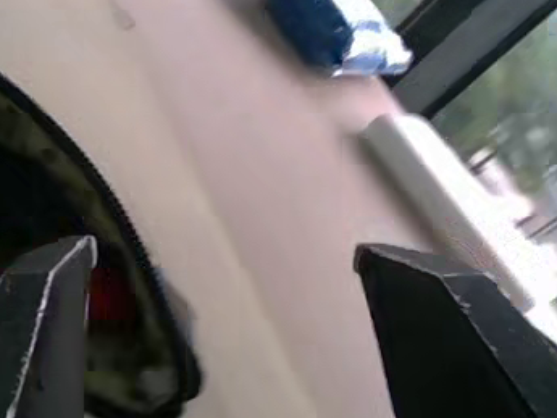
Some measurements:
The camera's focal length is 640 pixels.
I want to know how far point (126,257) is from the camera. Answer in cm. 17.0 cm
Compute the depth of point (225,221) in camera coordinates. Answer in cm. 31.2 cm
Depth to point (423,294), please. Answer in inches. 3.4 in
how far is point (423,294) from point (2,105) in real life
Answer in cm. 12.6 cm
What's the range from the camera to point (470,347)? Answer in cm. 7.5 cm
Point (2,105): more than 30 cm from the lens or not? No
